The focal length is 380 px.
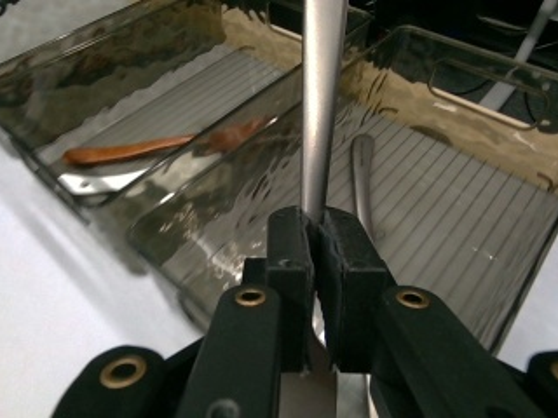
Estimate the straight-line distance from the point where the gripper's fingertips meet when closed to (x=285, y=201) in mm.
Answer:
174

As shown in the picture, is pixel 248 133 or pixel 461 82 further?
pixel 461 82

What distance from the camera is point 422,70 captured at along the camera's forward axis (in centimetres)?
29.9

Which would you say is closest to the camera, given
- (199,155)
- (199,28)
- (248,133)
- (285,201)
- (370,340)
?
(370,340)

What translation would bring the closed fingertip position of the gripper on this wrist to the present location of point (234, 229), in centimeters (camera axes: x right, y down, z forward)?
(-3.6, 0.5, 14.2)

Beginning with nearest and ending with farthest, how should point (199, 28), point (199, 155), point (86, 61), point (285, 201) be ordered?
point (199, 155) → point (285, 201) → point (86, 61) → point (199, 28)

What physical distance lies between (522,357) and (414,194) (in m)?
0.123

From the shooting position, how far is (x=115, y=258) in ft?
0.835

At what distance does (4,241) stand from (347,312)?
28.7 centimetres

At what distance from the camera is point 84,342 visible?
221 mm

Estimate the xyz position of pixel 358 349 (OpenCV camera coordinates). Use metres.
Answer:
(0.016, 0.028, 0.075)

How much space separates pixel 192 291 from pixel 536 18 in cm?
153.8

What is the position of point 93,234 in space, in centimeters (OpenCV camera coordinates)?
(-13.3, 1.8, 26.8)

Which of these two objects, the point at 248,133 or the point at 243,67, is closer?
the point at 248,133

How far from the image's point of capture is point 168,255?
0.718 ft

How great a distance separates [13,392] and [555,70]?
1868mm

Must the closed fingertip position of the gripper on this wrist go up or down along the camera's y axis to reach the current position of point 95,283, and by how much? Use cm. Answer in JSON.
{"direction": "down", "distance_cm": 4.0}

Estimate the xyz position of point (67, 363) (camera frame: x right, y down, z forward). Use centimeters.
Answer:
(-12.2, 8.9, 21.4)

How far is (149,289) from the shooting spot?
24.0 centimetres

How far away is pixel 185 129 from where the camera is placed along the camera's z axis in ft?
1.092

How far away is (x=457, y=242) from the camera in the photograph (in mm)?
256

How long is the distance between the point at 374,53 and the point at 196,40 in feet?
0.633

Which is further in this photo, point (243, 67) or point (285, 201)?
point (243, 67)

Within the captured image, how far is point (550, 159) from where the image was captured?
0.274 meters

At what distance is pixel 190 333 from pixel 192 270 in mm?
40

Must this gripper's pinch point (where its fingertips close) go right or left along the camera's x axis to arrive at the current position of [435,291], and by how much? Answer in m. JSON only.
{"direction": "right", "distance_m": 0.090}

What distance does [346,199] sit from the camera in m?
0.281
